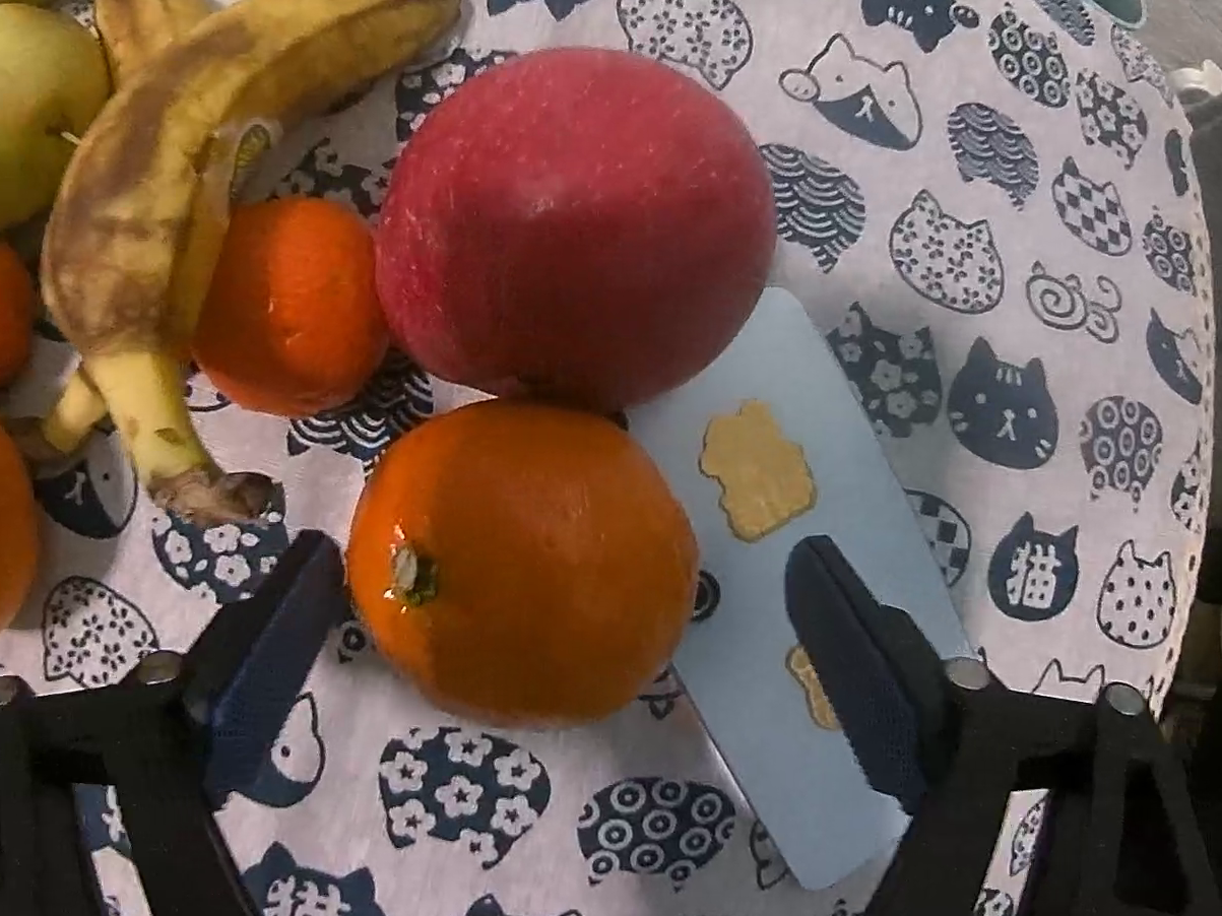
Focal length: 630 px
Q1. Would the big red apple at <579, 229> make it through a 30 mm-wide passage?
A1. no

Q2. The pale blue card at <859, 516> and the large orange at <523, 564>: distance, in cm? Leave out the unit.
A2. 9.6

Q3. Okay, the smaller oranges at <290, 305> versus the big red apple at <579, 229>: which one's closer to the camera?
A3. big red apple

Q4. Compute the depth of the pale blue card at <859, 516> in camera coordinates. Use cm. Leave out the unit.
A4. 14.2

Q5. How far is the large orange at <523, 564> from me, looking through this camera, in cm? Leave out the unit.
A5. 8.9

